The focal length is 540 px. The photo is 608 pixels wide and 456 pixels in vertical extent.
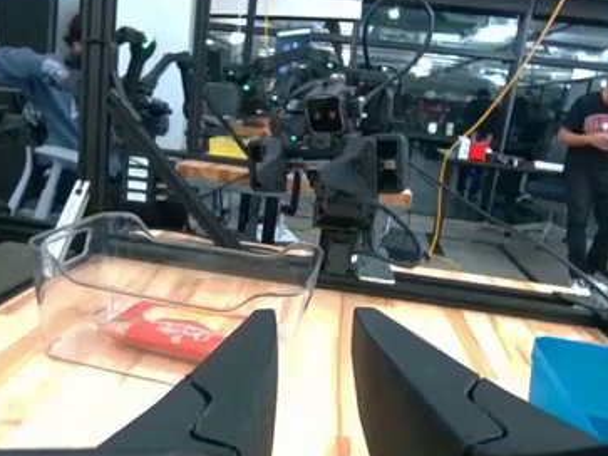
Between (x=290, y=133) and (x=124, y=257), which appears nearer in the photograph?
(x=290, y=133)

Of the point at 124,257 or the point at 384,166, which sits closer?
the point at 384,166

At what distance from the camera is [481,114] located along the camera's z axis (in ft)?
13.60

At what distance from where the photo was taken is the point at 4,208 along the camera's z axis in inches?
33.33

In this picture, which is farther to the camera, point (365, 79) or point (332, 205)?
point (332, 205)

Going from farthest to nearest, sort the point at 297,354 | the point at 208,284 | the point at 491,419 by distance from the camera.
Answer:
the point at 208,284, the point at 297,354, the point at 491,419

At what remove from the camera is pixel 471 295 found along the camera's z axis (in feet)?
2.55

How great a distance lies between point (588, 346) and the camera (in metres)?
0.51

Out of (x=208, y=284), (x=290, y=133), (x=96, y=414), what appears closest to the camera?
(x=96, y=414)

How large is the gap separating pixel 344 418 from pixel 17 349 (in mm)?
308

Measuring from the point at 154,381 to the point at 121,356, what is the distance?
5.5cm

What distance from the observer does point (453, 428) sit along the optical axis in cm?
6.4

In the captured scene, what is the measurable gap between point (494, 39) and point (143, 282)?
13.119ft

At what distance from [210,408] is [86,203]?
760 mm

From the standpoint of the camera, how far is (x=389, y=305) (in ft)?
2.41

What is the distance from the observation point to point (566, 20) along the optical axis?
13.276 ft

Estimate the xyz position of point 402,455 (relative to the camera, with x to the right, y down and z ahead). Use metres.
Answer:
(0.014, 0.033, 0.080)

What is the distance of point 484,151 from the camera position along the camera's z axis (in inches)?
153.03

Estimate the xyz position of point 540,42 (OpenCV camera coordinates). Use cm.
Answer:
(167.8, -131.7, 402.3)

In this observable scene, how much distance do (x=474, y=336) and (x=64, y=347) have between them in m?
0.47

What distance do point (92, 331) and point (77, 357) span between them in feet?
0.09

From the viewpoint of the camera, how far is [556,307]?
2.522 feet

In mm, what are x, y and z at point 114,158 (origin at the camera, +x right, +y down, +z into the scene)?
(-277, -101, 784)
